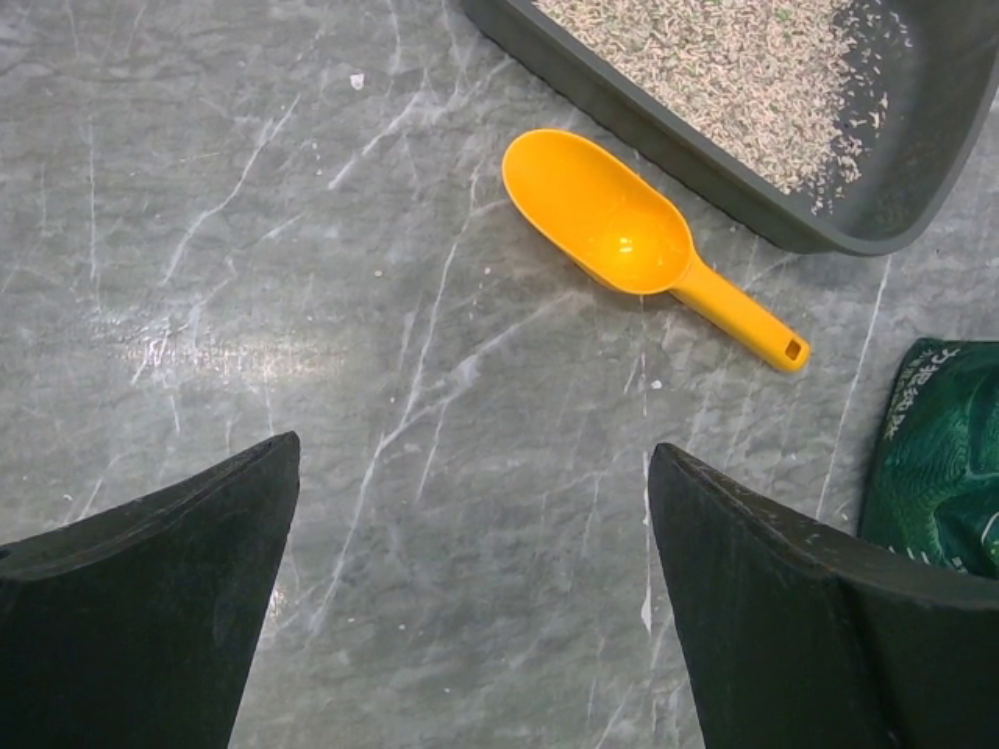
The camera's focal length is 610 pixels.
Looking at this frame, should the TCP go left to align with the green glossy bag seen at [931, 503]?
No.
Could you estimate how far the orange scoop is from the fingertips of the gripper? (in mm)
254
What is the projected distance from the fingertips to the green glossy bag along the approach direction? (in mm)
87
